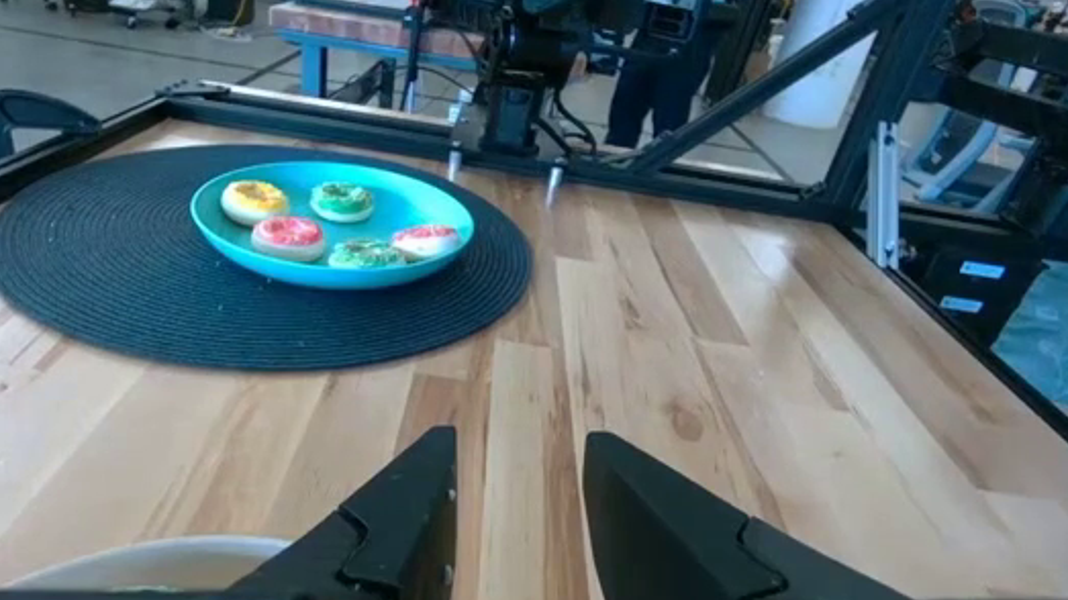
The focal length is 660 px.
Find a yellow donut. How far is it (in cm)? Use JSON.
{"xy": [254, 201], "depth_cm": 49.6}
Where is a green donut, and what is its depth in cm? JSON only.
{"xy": [362, 252], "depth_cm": 44.1}
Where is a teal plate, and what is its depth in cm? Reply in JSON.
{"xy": [413, 203], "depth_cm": 54.7}
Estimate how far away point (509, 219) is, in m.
0.591
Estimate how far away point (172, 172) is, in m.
0.570
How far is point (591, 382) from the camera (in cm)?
39.2
